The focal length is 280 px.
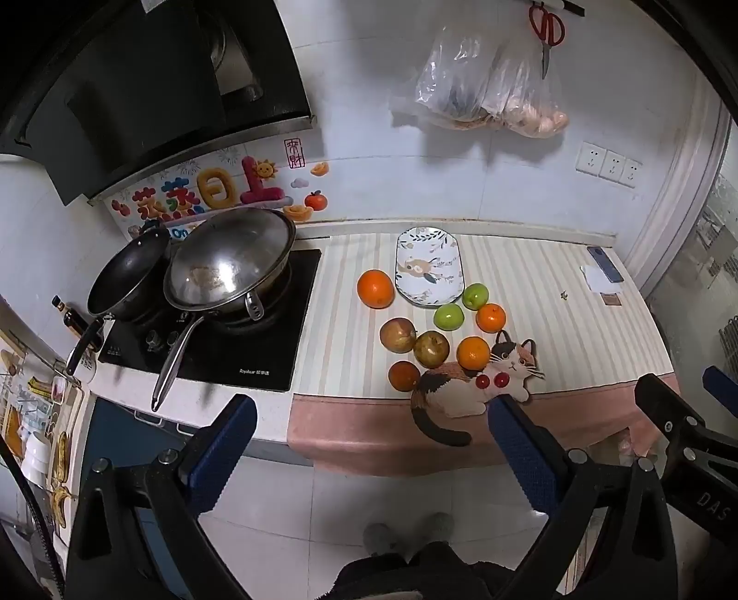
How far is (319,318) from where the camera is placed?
0.609 meters

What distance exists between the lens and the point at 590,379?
46.2 centimetres

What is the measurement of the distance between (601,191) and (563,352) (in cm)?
51.5

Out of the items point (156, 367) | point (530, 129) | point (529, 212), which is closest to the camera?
point (530, 129)

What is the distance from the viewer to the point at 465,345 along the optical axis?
0.500 meters

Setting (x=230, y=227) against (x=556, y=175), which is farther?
(x=556, y=175)

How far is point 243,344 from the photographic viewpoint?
57.5cm

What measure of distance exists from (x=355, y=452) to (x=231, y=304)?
34.3 cm

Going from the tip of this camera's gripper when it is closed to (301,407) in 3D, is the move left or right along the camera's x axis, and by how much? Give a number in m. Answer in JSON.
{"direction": "left", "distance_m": 0.129}

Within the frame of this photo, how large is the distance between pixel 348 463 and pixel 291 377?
0.209m

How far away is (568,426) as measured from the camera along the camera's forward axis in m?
0.414

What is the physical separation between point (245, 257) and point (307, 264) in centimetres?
23.2

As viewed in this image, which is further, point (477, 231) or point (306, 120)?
point (477, 231)

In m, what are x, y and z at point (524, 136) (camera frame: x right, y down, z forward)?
(0.362, -0.419, 0.503)

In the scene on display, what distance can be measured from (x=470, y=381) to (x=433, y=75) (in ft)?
1.794

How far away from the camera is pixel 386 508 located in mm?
958

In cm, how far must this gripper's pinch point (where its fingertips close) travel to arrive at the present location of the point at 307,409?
39.9

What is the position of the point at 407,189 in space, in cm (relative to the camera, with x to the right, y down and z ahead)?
(9.2, -31.3, 66.8)

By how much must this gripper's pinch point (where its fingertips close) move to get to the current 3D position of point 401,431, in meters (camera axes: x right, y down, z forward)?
(0.052, 0.168, 0.321)

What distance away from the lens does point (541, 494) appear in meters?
0.064

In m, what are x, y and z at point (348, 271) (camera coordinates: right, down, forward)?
(-0.056, -0.102, 0.688)

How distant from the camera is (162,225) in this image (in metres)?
0.689

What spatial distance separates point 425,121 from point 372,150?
14.4 cm

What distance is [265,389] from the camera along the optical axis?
1.673 feet

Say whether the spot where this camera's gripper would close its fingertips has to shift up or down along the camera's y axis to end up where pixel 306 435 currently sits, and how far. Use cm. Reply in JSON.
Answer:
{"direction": "down", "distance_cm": 18.1}

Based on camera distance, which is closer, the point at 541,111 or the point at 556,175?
the point at 541,111

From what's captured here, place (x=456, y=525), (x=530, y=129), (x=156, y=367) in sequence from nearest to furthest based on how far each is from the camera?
(x=530, y=129)
(x=156, y=367)
(x=456, y=525)
